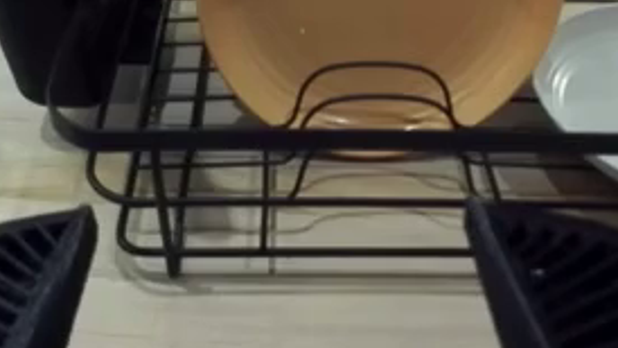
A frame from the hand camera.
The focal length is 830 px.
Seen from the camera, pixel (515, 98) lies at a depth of 48.1 cm.
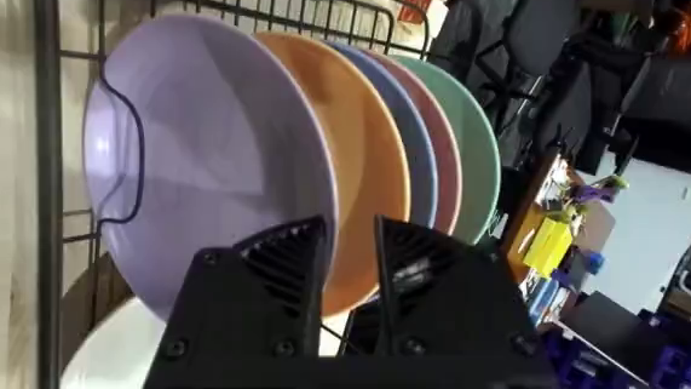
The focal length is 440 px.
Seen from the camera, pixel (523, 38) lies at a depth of 161.2 cm.
